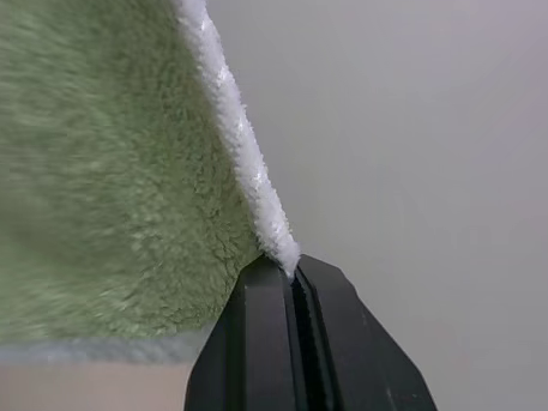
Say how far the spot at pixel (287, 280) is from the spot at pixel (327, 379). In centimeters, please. 2.2
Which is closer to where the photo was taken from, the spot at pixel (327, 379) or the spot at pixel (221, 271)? spot at pixel (327, 379)
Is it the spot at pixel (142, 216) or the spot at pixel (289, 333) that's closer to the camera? spot at pixel (289, 333)
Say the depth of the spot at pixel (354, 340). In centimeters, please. 6.9
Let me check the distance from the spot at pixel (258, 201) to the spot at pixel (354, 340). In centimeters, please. 3.0
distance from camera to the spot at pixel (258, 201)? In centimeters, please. 8.6
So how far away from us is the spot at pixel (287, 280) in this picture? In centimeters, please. 8.3
